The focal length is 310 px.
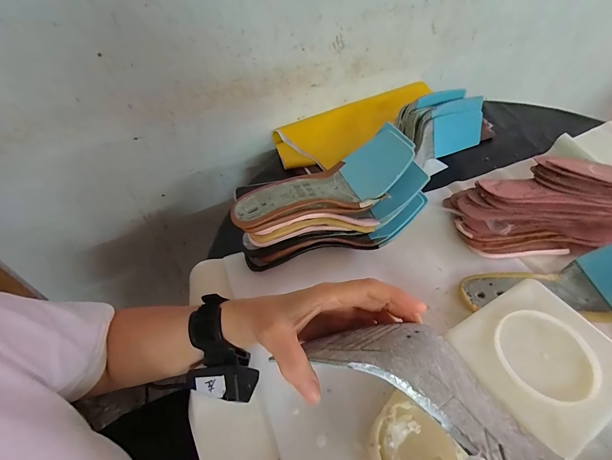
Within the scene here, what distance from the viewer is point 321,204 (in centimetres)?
37.3

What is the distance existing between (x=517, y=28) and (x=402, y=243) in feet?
2.32

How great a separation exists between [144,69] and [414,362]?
501 mm

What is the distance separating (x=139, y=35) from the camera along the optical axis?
40.7cm

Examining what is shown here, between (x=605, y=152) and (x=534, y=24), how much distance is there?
408mm

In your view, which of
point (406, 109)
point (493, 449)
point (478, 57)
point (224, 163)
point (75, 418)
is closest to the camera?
point (493, 449)

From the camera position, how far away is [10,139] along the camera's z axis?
425 millimetres

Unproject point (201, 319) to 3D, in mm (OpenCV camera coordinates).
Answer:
(-99, 85, 292)

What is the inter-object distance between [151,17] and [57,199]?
331mm

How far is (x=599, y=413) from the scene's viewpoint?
0.20 m

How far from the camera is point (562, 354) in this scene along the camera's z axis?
9.03 inches

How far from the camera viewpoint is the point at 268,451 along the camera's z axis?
11.49 inches

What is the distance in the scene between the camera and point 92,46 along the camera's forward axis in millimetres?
399

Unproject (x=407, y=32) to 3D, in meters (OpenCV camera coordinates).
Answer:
(0.198, -0.387, 0.604)

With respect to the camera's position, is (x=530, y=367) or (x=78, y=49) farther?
(x=78, y=49)

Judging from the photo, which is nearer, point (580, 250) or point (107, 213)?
point (580, 250)

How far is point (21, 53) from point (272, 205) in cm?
34.4

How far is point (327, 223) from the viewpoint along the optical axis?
1.266 feet

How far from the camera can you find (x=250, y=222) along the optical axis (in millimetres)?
355

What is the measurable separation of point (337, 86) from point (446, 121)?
0.21m

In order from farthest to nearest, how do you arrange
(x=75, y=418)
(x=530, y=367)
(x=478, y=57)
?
(x=478, y=57) → (x=75, y=418) → (x=530, y=367)

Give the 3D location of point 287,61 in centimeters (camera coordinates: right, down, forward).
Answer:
(-3.2, -28.6, 52.3)

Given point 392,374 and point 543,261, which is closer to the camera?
point 392,374
